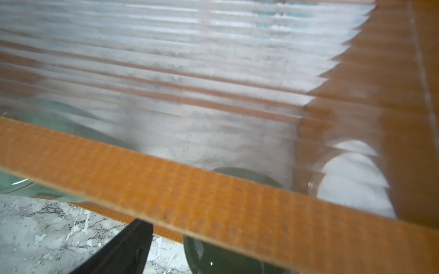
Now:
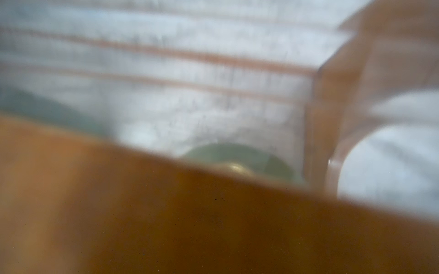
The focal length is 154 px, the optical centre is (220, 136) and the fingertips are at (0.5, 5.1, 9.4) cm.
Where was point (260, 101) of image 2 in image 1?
[257, 136]
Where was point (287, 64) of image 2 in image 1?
[277, 113]
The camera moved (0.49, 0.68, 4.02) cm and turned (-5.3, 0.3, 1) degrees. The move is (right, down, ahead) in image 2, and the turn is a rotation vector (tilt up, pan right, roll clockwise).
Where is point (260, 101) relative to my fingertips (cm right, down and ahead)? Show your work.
Same point in image 1: (257, 136)
Lens distortion: small, but non-square pixels can throw off triangulation
Depth by eye ≈ 18.3 cm
Right of the camera ≈ 4.8 cm
Down from the camera ≈ -3.8 cm
From the fingertips = (right, down, depth) - fingertips = (4.8, -3.8, 18.3) - (0.5, 5.1, 9.4) = (4.3, -8.9, 8.9) cm
Between the fingers? no
